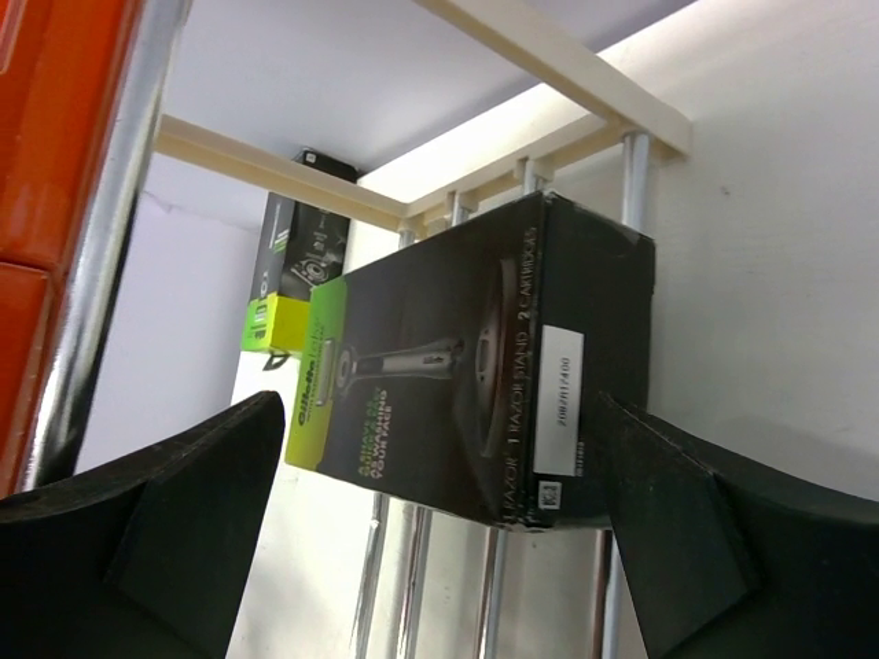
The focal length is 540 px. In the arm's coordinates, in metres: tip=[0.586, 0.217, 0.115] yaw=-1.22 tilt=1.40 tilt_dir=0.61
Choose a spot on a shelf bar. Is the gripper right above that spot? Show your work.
Shelf bar: at (96, 271)
Where the gripper would land: (426, 395)
Offset right in the image ≈ 0.007 m (as if seen from straight overhead; perspective puts the point's pixel left of the landing spot)
Offset up in the image ≈ 0.010 m
Image right, in the arm's axes = (cos(yaw), sin(yaw)) = (cos(-1.22), sin(-1.22)) = (0.344, -0.939)
Image up, in the arm's axes = (-sin(yaw), cos(yaw)) = (0.939, 0.344)
Move = offset right × image right + offset up × image up = 0.007 × (0.344, -0.939) + 0.010 × (0.939, 0.344) = (0.012, -0.003) m
Goal = tip + move = (0.586, 0.217) + (0.012, -0.003) = (0.598, 0.214) m
Distance to move = √(0.012² + (-0.003)²) = 0.012 m
Lined up (within 0.02 m)? 0.012 < 0.02, so yes
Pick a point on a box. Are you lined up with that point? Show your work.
Box: at (459, 356)
Where the gripper would land: (426, 395)
Offset right in the image ≈ -0.010 m (as if seen from straight overhead; perspective puts the point's pixel right of the landing spot)
Offset up in the image ≈ 0.019 m
Image right, in the arm's axes = (cos(yaw), sin(yaw)) = (cos(-1.22), sin(-1.22)) = (0.344, -0.939)
Image up, in the arm's axes = (-sin(yaw), cos(yaw)) = (0.939, 0.344)
Move = offset right × image right + offset up × image up = -0.010 × (0.344, -0.939) + 0.019 × (0.939, 0.344) = (0.014, 0.016) m
Goal = tip + move = (0.586, 0.217) + (0.014, 0.016) = (0.600, 0.233) m
Distance to move = √(0.014² + 0.016²) = 0.021 m
Lined up (within 0.02 m)? 0.021 ≥ 0.02, so no
